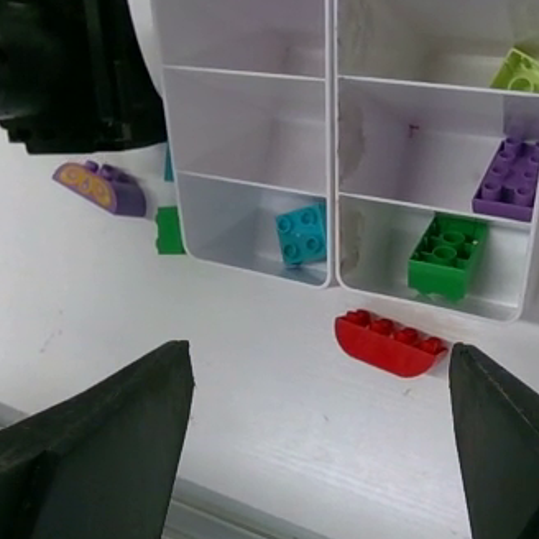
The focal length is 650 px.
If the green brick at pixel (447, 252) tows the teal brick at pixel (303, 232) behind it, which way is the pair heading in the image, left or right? right
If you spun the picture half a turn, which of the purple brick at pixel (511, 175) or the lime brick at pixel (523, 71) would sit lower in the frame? the lime brick
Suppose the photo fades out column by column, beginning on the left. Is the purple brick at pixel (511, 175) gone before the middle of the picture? no
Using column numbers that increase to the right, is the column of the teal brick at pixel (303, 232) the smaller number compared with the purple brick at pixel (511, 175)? yes
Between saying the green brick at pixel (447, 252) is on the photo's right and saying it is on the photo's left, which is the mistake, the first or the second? the second
